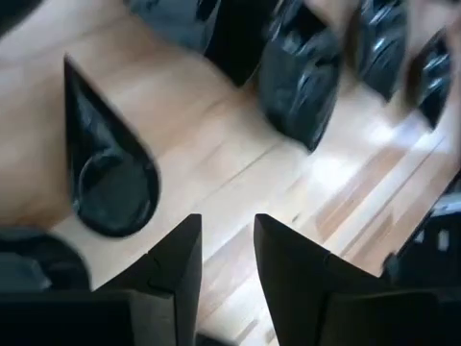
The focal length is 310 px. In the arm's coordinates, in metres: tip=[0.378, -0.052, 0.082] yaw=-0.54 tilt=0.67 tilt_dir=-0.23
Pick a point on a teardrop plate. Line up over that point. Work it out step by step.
Teardrop plate: at (109, 153)
Where the gripper would land: (134, 193)
Gap right in the picture ≈ -0.014 m
Gap up in the picture ≈ 0.024 m
Picture right, in the arm's axes = (cos(yaw), sin(yaw)) = (cos(-0.54), sin(-0.54)) = (0.858, -0.514)
Picture up, in the arm's axes = (-sin(yaw), cos(yaw)) = (0.514, 0.858)
Move = gap right × picture right + gap up × picture up = -0.014 × (0.858, -0.514) + 0.024 × (0.514, 0.858) = (0.000, 0.028) m
Goal = tip + move = (0.378, -0.052) + (0.000, 0.028) = (0.378, -0.024) m
Length of the move = √(0.000² + 0.028²) = 0.028 m
Lined up before the move (within 0.02 m)? 0.028 ≥ 0.02, so no
